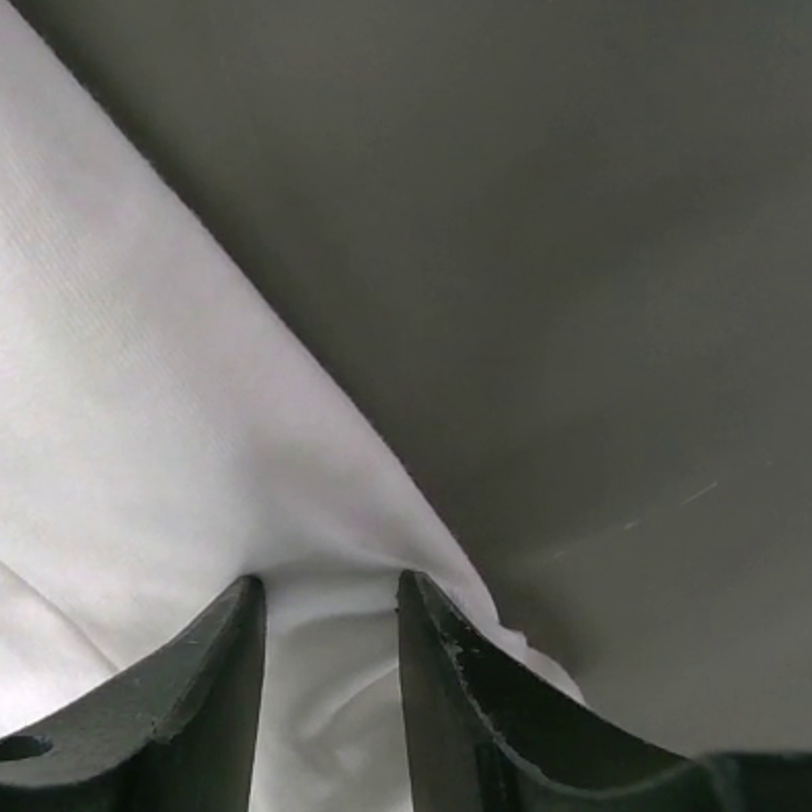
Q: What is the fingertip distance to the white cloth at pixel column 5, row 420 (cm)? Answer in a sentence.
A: The white cloth lies roughly 6.3 cm from the fingertips.
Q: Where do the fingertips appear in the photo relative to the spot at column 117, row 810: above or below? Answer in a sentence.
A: In the photo, the fingertips are above the spot at column 117, row 810.
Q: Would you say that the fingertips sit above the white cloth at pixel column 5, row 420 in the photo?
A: No.
